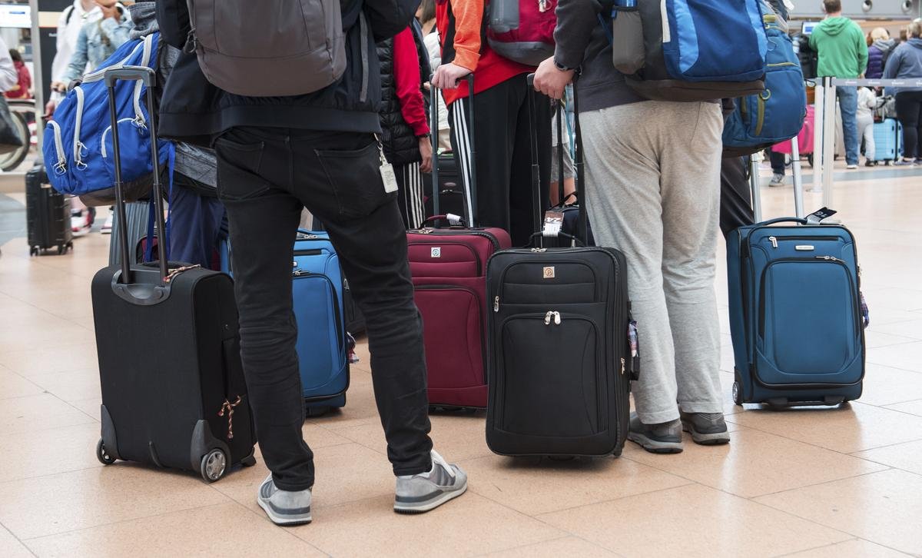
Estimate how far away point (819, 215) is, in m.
3.33
